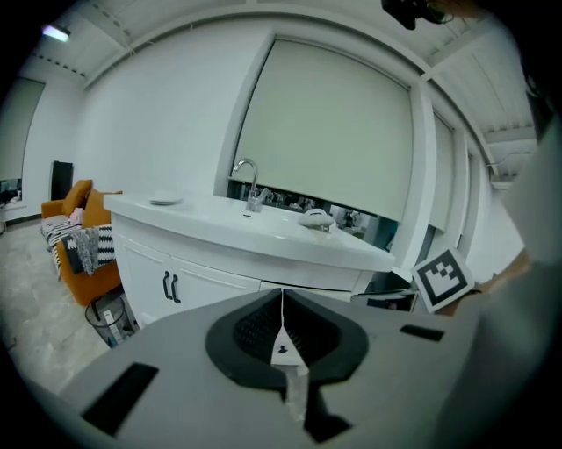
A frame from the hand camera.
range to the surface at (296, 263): 349 millimetres
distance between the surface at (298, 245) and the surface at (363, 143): 1118 millimetres
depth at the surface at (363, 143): 885 millimetres
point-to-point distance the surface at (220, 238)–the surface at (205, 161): 692 millimetres
